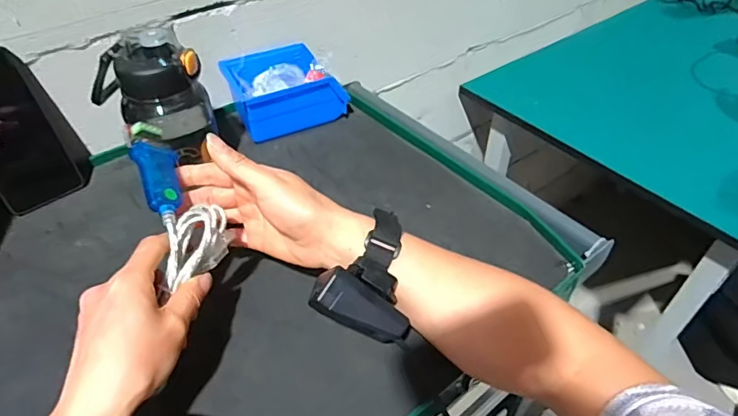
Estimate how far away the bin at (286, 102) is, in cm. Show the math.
Edge pixels: (237, 111), (338, 81)
True span ≈ 13.8 cm
Span in pixels = √((338 − 237)² + (111 − 81)²) = 105 px
Focal length ≈ 480 px
Depth = focal length × true span ÷ span in pixels = 480 × 13.8 ÷ 105 = 63.1 cm
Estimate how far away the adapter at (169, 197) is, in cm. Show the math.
Edge pixels: (138, 122), (175, 290)
True span ≈ 13.6 cm
Span in pixels = √((175 − 138)² + (290 − 122)²) = 172 px
Depth = focal length × true span ÷ span in pixels = 480 × 13.6 ÷ 172 = 38.0 cm
